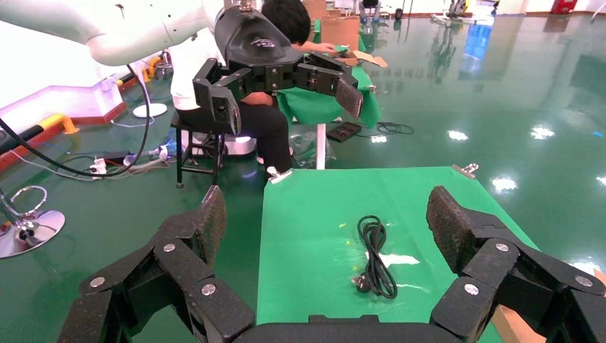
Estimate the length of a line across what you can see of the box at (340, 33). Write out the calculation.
True span ≈ 38.5 cm
Edge pixels: (321, 33), (359, 33)
Apparent span = 359 - 321 = 38 px
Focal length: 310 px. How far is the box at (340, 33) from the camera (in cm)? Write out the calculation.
Depth = focal length · true span / apparent span = 310 · 38.5 / 38 = 314.1 cm
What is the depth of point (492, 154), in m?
2.186
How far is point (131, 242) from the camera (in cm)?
142.5
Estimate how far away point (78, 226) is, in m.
1.499
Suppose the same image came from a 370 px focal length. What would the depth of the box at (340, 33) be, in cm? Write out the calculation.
Depth = focal length · true span / apparent span = 370 · 38.5 / 38 = 374.9 cm
